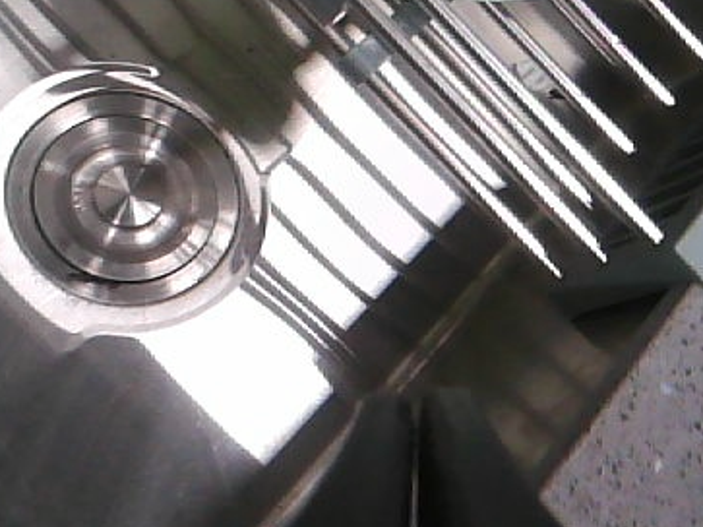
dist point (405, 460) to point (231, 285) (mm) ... 366
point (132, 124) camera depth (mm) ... 454
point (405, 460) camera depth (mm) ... 97
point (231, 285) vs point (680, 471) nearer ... point (680, 471)
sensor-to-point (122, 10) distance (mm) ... 468
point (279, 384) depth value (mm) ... 458
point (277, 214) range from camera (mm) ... 475
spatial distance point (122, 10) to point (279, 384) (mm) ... 196
